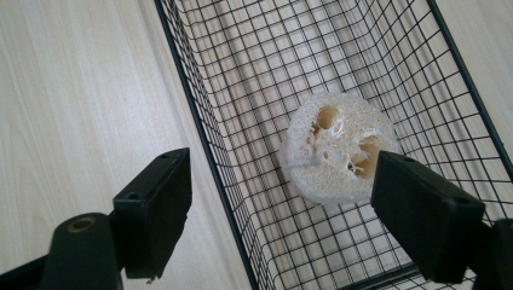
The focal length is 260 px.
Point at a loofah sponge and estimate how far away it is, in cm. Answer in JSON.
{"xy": [340, 131], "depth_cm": 13.7}
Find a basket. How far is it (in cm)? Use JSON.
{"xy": [264, 52], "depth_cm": 22.7}
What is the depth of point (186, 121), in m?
0.224
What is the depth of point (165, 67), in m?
0.229
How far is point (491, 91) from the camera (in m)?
0.213
